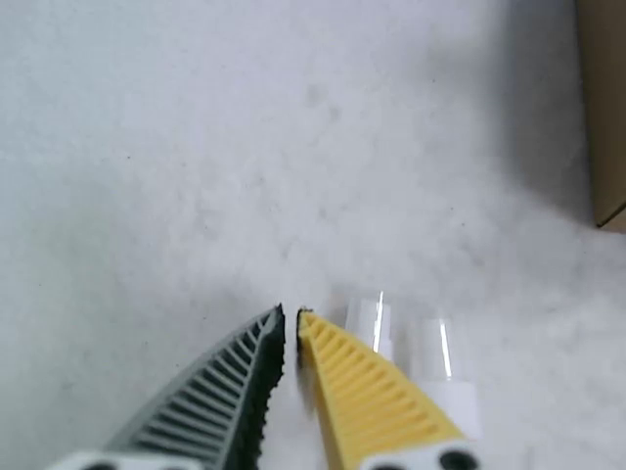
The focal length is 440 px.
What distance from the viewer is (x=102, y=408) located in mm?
158

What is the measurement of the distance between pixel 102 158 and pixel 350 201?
11.6 centimetres

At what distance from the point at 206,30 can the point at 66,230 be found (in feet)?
0.410

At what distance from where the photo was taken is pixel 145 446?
7.7 cm

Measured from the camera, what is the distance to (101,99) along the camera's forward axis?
21.8 cm

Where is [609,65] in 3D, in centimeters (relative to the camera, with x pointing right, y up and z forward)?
(11.6, 6.7, 17.3)

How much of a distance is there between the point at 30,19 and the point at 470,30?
0.242 m

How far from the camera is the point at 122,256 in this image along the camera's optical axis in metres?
0.182

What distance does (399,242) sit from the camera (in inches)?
6.89

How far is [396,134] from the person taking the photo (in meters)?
0.197

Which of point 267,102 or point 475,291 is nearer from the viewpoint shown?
point 475,291

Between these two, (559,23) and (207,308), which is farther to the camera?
(559,23)

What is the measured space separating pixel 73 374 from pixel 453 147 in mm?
176

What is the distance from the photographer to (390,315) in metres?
0.163

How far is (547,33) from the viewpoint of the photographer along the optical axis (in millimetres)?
216

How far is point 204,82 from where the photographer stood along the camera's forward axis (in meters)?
0.218

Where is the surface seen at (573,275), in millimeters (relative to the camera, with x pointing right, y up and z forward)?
(97, -15, 165)

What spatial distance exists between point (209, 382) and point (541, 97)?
7.43 inches

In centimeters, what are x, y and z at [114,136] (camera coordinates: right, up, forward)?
(-9.4, 4.6, 20.8)

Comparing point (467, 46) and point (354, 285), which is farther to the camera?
point (467, 46)

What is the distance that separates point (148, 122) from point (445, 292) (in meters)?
0.155
